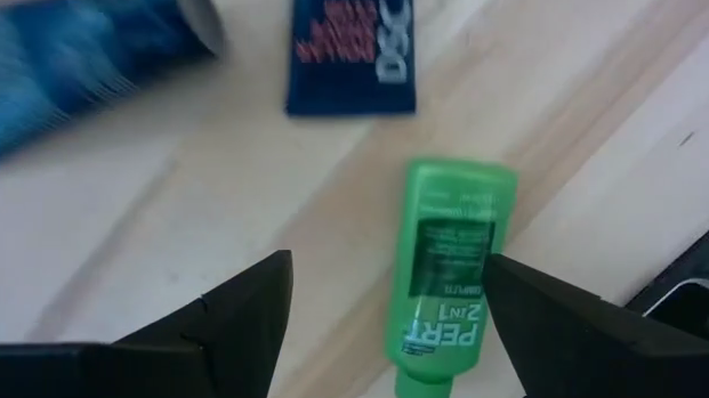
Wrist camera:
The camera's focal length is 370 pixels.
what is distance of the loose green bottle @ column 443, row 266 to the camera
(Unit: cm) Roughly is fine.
13 cm
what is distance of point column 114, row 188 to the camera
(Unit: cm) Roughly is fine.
14 cm
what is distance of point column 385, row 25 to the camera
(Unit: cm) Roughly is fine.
12 cm
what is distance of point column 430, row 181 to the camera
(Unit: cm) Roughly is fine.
12 cm
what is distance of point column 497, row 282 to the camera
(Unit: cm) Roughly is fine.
10 cm
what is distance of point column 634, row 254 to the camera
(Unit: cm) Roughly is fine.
17 cm
